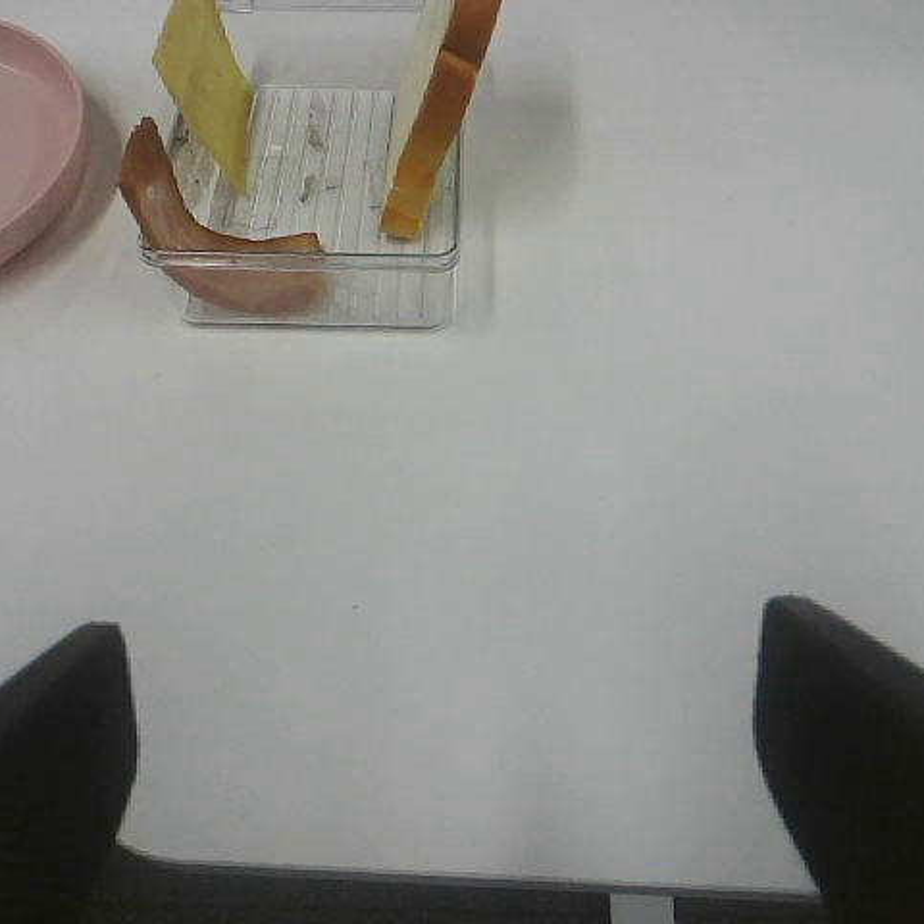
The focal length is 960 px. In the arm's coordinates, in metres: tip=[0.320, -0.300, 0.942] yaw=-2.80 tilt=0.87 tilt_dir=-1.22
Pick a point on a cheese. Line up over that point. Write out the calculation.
Cheese: at (205, 77)
Spot straight below the gripper: (425, 850)
Offset right in the picture ≈ -0.102 m
Offset up in the picture ≈ 0.340 m
Picture right, in the arm's axes = (cos(yaw), sin(yaw)) = (cos(-2.80), sin(-2.80)) = (-0.942, -0.335)
Picture up, in the arm's axes = (-sin(yaw), cos(yaw)) = (0.335, -0.942)
Move = offset right × picture right + offset up × picture up = -0.102 × (-0.942, -0.335) + 0.340 × (0.335, -0.942) = (0.210, -0.286) m
Target = tip + move = (0.320, -0.300) + (0.210, -0.286) = (0.530, -0.586) m
Length of the move = √(0.210² + (-0.286)²) = 0.355 m
Lined up before moving (within 0.02 m)? 0.355 ≥ 0.02, so no
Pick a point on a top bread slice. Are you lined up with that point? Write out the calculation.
Top bread slice: at (443, 85)
Spot straight below the gripper: (425, 850)
Offset right in the picture ≈ 0.010 m
Offset up in the picture ≈ 0.278 m
Picture right, in the arm's axes = (cos(yaw), sin(yaw)) = (cos(-2.80), sin(-2.80)) = (-0.942, -0.335)
Picture up, in the arm's axes = (-sin(yaw), cos(yaw)) = (0.335, -0.942)
Move = offset right × picture right + offset up × picture up = 0.010 × (-0.942, -0.335) + 0.278 × (0.335, -0.942) = (0.084, -0.265) m
Target = tip + move = (0.320, -0.300) + (0.084, -0.265) = (0.404, -0.565) m
Length of the move = √(0.084² + (-0.265)²) = 0.278 m
Lined up (within 0.02 m)? 0.278 ≥ 0.02, so no
